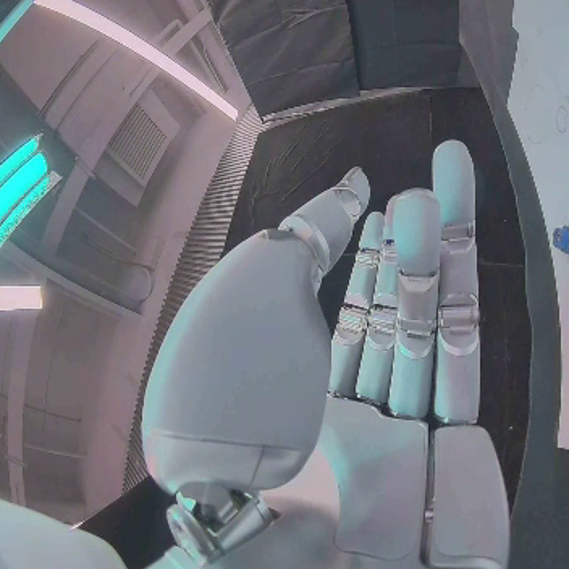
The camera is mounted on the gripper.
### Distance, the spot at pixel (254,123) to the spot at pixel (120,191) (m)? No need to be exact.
1.4

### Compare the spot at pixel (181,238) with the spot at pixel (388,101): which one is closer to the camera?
spot at pixel (388,101)

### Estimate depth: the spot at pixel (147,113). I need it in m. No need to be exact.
1.7

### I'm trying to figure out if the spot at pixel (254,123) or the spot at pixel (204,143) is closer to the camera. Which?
spot at pixel (254,123)

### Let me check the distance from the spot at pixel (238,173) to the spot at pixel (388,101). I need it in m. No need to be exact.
1.1

